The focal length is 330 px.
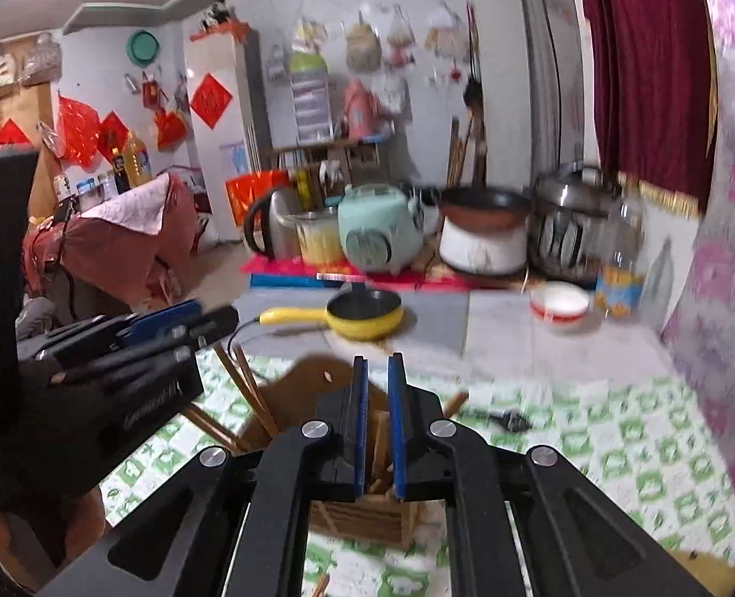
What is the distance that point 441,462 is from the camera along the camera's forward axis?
0.073 meters

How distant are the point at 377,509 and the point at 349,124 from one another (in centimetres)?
200.6

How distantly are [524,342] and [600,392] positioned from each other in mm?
180

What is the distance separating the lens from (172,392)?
0.095m

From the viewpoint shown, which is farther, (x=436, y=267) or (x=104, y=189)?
(x=104, y=189)

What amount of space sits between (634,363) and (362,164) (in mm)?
1880

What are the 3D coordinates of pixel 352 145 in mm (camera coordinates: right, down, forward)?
(-97, -919, 1819)

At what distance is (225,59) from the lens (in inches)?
66.68

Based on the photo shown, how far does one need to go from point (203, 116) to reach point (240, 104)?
0.357m

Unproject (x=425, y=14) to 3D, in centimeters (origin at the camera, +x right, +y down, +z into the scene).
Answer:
(37.4, -186.7, 152.8)

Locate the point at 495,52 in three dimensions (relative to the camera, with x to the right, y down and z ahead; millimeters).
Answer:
(772, -1485, 1455)

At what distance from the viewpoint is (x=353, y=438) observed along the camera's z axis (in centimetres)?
8.2

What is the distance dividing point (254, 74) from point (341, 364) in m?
2.581

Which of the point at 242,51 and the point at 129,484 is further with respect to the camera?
the point at 242,51

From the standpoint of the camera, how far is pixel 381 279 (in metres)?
0.840

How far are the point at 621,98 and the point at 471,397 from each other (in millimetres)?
840

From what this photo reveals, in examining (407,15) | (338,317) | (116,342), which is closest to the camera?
(116,342)

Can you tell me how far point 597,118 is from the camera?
633mm

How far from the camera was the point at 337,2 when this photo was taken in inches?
62.83

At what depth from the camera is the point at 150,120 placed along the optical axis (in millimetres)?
2084

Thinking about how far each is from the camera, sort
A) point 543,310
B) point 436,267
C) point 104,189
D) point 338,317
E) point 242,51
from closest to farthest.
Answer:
point 543,310 < point 338,317 < point 436,267 < point 104,189 < point 242,51

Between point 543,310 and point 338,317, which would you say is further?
point 338,317

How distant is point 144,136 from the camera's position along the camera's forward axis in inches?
81.89
